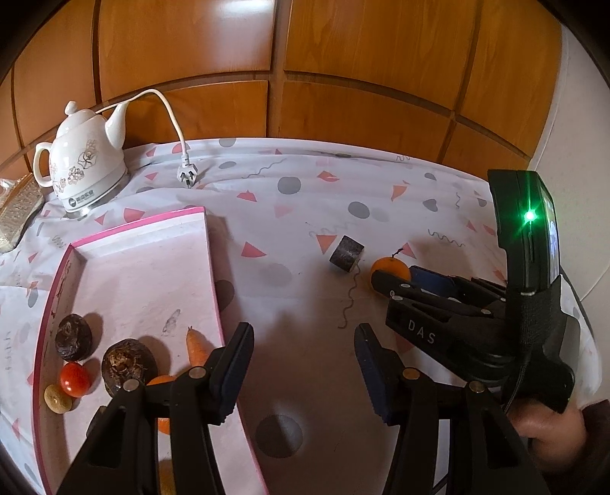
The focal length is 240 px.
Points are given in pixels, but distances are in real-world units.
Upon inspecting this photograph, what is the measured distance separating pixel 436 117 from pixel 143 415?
1.952ft

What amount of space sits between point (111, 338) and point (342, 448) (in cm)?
20.1

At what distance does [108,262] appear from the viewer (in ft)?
0.642

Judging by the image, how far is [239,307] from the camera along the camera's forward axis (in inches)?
7.24

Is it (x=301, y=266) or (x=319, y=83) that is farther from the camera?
(x=319, y=83)

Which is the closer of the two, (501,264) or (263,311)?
(263,311)

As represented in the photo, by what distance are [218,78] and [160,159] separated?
0.614 feet

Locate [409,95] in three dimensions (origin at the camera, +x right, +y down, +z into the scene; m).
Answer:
(0.213, -0.339, 0.339)

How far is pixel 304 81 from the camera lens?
325 mm

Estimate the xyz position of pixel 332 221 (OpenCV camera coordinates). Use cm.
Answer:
(3.7, -5.4, 28.7)

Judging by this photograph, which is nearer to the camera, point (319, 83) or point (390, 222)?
point (390, 222)

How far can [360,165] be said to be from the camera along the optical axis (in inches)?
15.35

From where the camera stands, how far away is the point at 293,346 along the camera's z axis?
0.561 feet

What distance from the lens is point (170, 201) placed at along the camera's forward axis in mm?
250

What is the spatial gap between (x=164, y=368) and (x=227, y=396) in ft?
0.345

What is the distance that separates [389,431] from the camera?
12.8 cm

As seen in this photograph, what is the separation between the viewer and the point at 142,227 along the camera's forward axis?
20.8 centimetres
